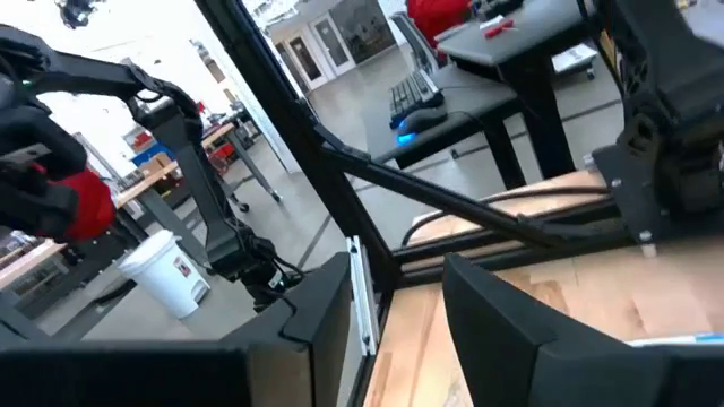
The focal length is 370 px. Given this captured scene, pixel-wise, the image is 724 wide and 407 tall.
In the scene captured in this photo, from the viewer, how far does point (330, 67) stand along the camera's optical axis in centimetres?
516.6

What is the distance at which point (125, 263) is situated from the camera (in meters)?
2.49

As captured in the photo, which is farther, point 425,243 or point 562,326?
point 425,243

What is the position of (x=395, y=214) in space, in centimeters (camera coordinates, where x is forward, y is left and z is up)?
(246.7, -22.2, -6.5)

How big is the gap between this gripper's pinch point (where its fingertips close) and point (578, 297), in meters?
0.35

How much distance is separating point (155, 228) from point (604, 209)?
3.52 meters

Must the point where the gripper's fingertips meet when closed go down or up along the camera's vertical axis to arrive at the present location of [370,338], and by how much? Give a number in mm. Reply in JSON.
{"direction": "down", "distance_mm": 149}

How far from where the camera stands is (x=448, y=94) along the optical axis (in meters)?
0.96

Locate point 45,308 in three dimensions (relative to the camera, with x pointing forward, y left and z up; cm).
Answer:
(271.4, 236.4, -77.4)

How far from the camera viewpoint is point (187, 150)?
595 mm

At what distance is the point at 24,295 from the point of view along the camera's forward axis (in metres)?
2.64

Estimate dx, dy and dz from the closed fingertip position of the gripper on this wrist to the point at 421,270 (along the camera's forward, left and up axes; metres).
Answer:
(0.409, -0.073, -0.075)

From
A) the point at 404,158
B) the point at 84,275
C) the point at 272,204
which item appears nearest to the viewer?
the point at 404,158

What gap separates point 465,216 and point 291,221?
2963 millimetres

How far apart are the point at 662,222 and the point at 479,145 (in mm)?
2542

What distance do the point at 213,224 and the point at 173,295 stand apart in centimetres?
240.9

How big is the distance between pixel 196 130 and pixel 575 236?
1.901 feet

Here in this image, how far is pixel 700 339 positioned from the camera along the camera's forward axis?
0.29m

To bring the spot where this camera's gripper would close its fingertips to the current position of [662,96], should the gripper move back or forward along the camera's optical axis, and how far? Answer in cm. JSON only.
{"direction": "forward", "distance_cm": 20.0}

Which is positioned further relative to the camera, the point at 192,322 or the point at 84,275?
the point at 84,275

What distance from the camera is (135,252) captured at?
8.517ft

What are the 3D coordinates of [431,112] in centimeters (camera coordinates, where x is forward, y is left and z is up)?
(82.6, -15.6, 20.7)

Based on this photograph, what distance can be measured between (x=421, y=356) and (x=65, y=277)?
3.45m

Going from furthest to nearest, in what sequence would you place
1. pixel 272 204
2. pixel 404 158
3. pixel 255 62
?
pixel 272 204 → pixel 404 158 → pixel 255 62

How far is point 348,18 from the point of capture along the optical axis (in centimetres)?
495.1

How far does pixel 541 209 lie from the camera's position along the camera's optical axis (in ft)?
1.67

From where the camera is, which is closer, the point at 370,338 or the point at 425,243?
the point at 370,338
